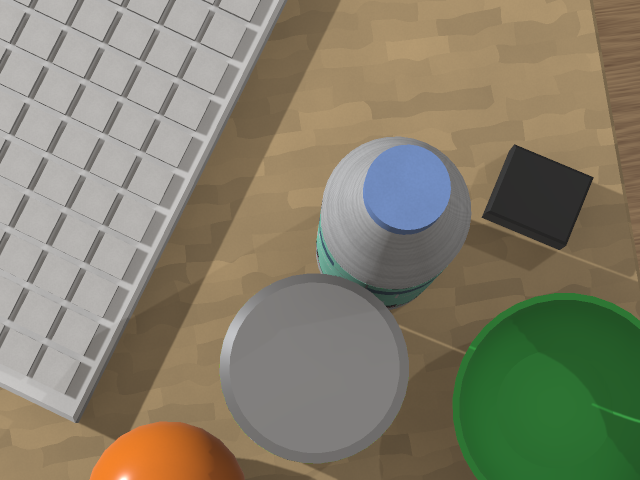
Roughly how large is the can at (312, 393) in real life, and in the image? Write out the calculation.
Real size ≈ 7.3 cm
Opposite edges: (308, 462), (320, 274)
Size in the image = √((320 - 308)² + (462 - 274)²) = 188 px
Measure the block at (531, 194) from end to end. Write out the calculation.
Real size ≈ 4.0 cm
Opposite edges: (497, 180), (578, 214)
Size in the image = √((578 - 497)² + (214 - 180)²) = 88 px
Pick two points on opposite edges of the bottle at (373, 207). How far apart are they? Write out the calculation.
Real size ≈ 5.6 cm
Opposite edges: (327, 183), (457, 253)
Size in the image = √((457 - 327)² + (253 - 183)²) = 148 px
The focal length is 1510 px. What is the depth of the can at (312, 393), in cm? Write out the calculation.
Depth = focal length · real size / size in the image = 1510 · 7.3 / 188 = 58.6 cm
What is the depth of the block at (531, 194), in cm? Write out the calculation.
Depth = focal length · real size / size in the image = 1510 · 4.0 / 88 = 68.6 cm
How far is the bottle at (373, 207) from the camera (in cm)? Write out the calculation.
Depth = focal length · real size / size in the image = 1510 · 5.6 / 148 = 57.1 cm
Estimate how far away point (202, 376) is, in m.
0.691
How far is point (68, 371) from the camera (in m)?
0.674
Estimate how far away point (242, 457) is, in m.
0.687
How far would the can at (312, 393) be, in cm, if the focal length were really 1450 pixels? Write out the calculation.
Depth = focal length · real size / size in the image = 1450 · 7.3 / 188 = 56.3 cm
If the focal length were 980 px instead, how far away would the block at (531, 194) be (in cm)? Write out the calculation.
Depth = focal length · real size / size in the image = 980 · 4.0 / 88 = 44.5 cm
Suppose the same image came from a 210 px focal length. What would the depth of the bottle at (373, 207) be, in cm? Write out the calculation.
Depth = focal length · real size / size in the image = 210 · 5.6 / 148 = 7.9 cm
